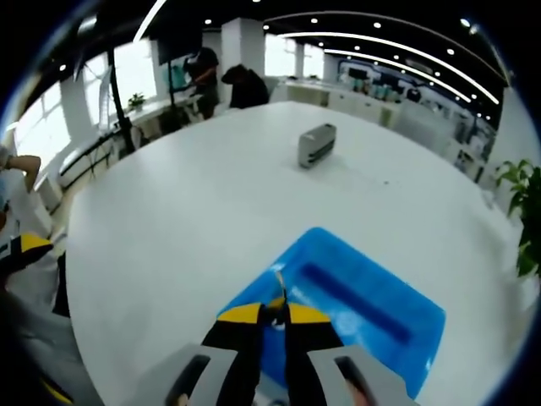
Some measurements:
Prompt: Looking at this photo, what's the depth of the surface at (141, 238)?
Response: About 0.215 m.

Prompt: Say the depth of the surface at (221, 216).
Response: About 0.248 m.

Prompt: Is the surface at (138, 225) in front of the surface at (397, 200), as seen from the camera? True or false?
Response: True.

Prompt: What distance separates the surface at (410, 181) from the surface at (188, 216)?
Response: About 0.470 m.

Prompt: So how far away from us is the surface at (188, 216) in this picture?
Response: About 0.248 m.

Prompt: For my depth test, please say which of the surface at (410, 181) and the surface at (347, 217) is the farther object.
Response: The surface at (410, 181).

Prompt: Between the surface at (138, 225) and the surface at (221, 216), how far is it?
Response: About 0.148 m.

